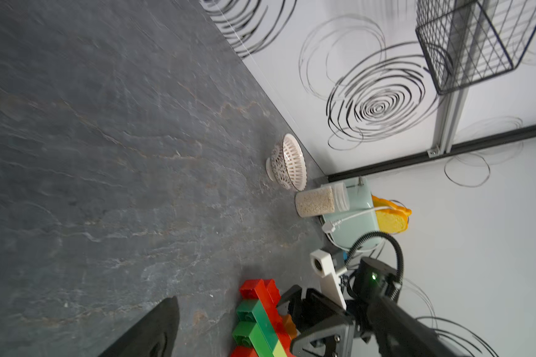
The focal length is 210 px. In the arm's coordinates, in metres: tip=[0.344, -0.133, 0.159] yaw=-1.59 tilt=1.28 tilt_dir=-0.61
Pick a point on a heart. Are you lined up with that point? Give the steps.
Heart: at (262, 325)
Going straight down, the gripper lands at: (100, 302)
Offset right in the picture ≈ 0.187 m
Offset up in the picture ≈ -0.030 m
Picture right, in the arm's axes = (cos(yaw), sin(yaw)) = (cos(-1.59), sin(-1.59)) = (-0.019, -1.000)
Picture up, in the arm's axes = (-sin(yaw), cos(yaw)) = (1.000, -0.019)
Move = offset right × picture right + offset up × picture up = 0.187 × (-0.019, -1.000) + (-0.030) × (1.000, -0.019) = (-0.034, -0.186) m
Target = tip + move = (0.344, -0.133) + (-0.034, -0.186) = (0.310, -0.319) m
Distance to move = √((-0.034)² + (-0.186)²) = 0.189 m
Lined up (within 0.02 m)? 0.189 ≥ 0.02, so no
